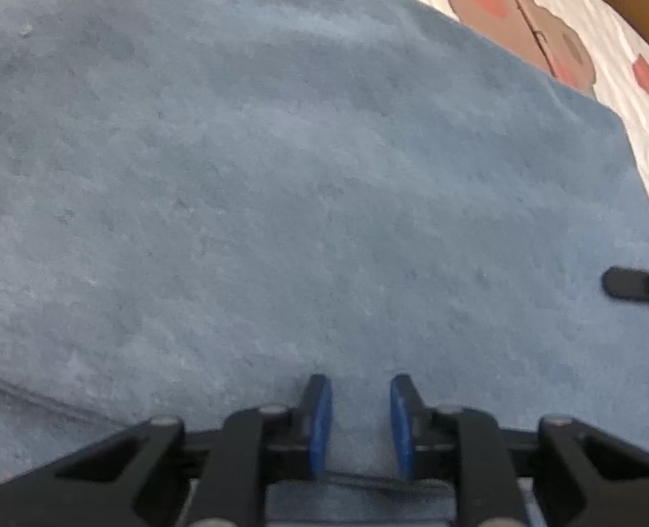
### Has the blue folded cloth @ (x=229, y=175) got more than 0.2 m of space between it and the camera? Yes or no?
no

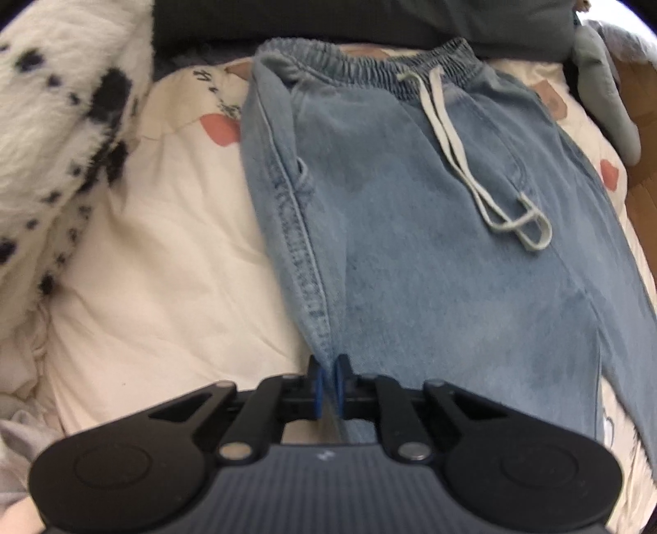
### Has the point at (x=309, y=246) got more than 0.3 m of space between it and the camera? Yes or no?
no

